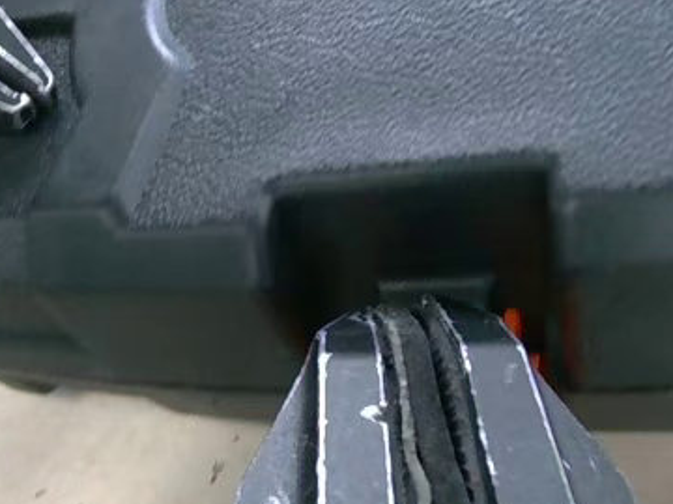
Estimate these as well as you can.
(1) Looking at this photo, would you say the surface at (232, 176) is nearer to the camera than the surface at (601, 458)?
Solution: no
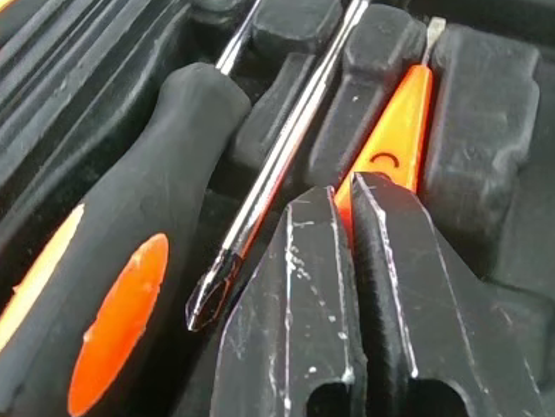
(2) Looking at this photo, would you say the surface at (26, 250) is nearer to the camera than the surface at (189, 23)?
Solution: yes
